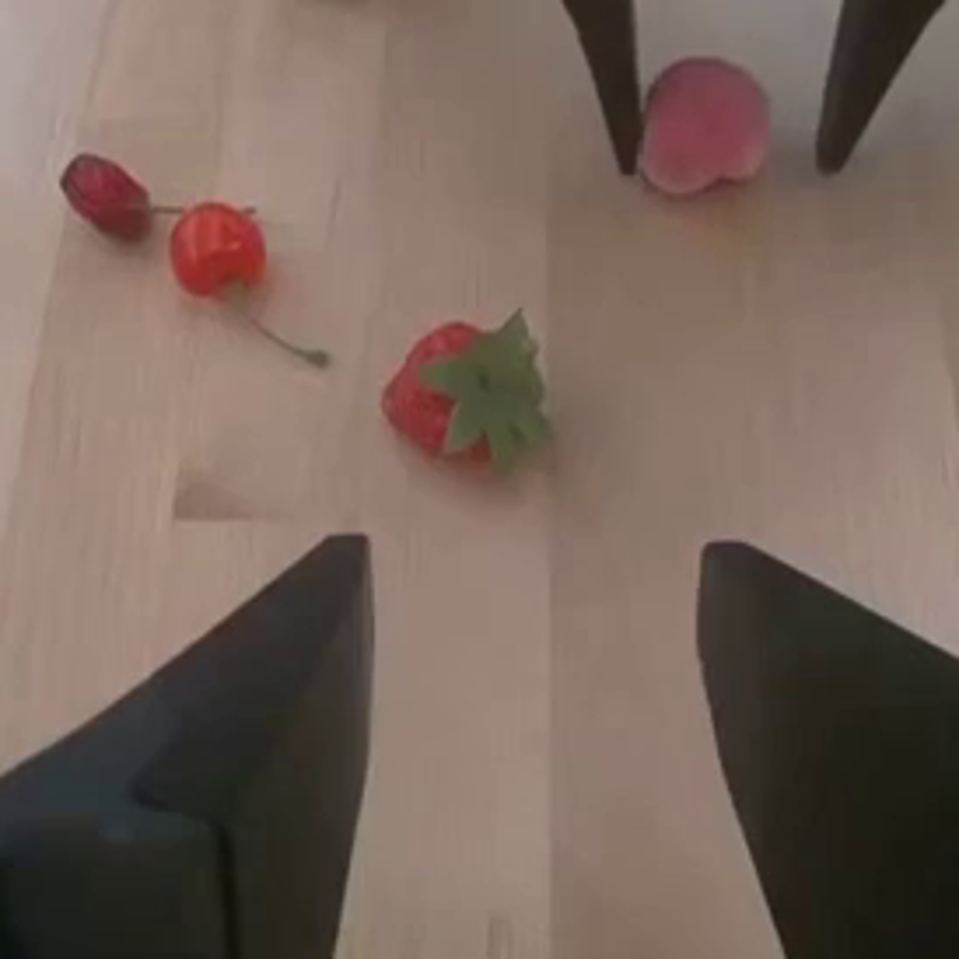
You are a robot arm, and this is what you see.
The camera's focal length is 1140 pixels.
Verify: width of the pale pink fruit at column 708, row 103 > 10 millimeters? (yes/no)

Yes.

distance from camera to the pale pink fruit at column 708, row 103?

Roughly 274 millimeters.

